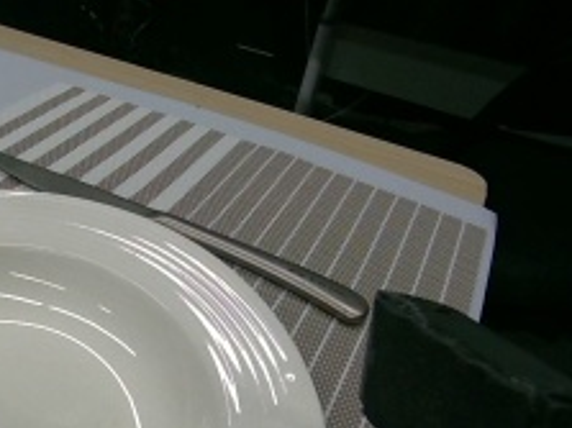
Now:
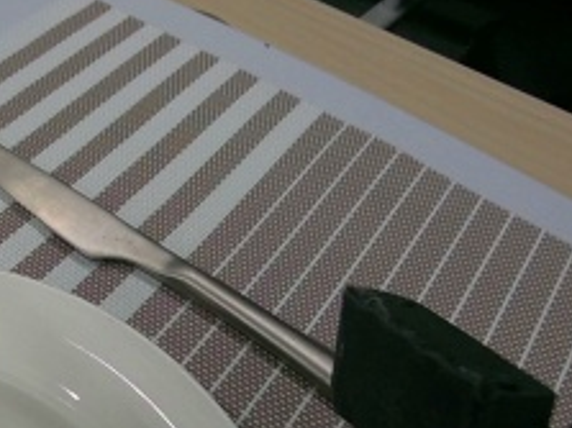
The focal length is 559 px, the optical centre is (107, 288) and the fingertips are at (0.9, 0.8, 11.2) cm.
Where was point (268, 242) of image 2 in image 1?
[218, 204]
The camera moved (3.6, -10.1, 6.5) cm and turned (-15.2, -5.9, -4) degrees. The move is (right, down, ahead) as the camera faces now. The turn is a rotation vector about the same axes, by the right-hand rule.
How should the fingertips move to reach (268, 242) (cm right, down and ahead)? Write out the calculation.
Match in image 1: (218, 204)
Lens distortion: small
Without the rotation = (218, 204) rotated by (15.2, 5.9, 4) degrees = (303, 49)
Disparity in y = 49 - 242 = -193 px
Pixels from centre = 49 - 288 = -239 px
Depth = (focal length × move down - pixels from centre × move ahead) / disparity = (559 × (-10.1) - (-239) × 6.5) / (-193) = (-5645.9 - (-1553.5)) / (-193) = -4092.4 / (-193) = 21.2 cm
Right of the camera = (x - centre x) × depth / focal length = (268 - 107) × 21.2 / 559 = 6.1 cm
Down from the camera = (y - centre y) × depth / focal length = (242 - 288) × 21.2 / 559 = -1.7 cm
From the fingertips = (right, down, depth) - fingertips = (6.1, -1.7, 21.2) - (0.9, 0.8, 11.2) = (5.2, -2.5, 10.0) cm
Would the fingertips close on that exact spot? no
